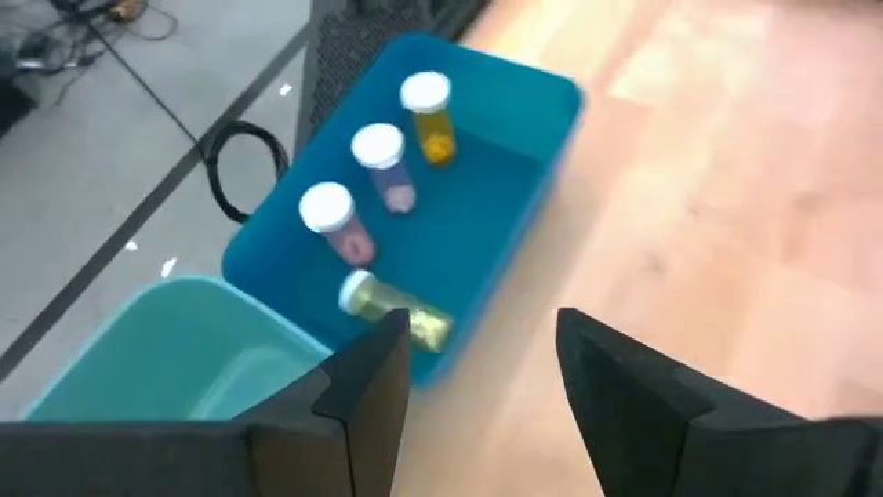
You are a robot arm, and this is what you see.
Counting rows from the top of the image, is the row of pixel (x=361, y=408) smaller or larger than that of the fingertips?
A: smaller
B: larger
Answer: B
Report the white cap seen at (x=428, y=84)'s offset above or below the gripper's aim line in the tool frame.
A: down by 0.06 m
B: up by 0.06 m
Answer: B
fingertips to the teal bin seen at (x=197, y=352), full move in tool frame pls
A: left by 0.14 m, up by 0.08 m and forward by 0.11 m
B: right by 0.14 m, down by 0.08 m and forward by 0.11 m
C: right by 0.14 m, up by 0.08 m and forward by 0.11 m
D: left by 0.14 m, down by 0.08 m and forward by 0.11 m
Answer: D
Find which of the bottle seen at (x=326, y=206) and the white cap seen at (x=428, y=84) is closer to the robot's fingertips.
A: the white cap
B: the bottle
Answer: B
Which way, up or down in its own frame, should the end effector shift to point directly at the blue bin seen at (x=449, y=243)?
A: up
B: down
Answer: B
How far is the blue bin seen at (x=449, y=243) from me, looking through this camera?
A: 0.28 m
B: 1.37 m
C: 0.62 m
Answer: A
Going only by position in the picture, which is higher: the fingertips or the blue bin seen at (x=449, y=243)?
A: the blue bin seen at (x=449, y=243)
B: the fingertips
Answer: A
